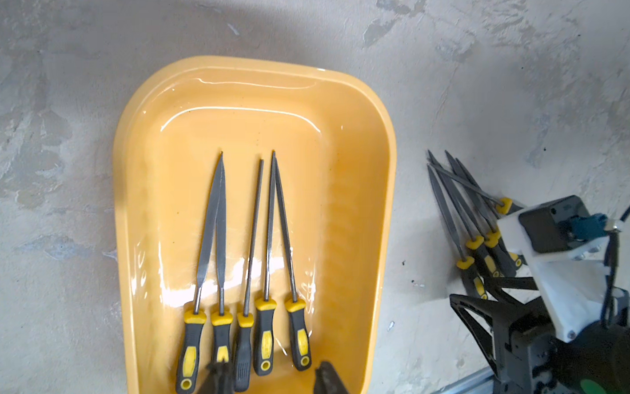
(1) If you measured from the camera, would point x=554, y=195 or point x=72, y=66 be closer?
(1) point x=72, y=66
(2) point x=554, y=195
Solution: (1) point x=72, y=66
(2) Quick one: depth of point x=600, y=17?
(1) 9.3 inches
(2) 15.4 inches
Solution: (2) 15.4 inches
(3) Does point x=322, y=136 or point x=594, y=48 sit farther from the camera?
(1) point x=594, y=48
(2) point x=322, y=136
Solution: (1) point x=594, y=48
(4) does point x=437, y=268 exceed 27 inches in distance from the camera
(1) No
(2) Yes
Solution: (1) No
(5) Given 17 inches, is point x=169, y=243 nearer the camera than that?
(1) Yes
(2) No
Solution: (1) Yes
